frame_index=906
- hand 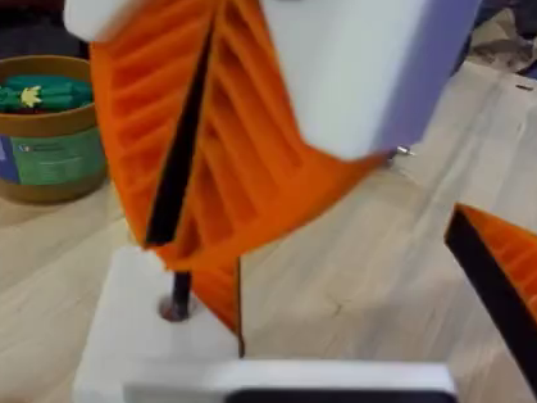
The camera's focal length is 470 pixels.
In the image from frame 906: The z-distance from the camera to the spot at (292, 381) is 3.6 in.
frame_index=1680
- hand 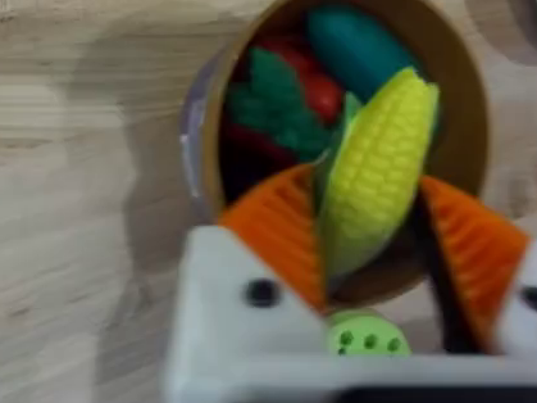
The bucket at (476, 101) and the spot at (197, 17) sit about 6.5 in from each other.
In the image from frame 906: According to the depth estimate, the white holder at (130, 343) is 3.9 in from the camera.
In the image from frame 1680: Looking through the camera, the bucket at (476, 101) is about 9.5 in away.
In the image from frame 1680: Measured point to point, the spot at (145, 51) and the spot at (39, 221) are 4.5 in apart.
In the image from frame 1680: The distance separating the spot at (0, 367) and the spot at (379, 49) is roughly 9.9 in.
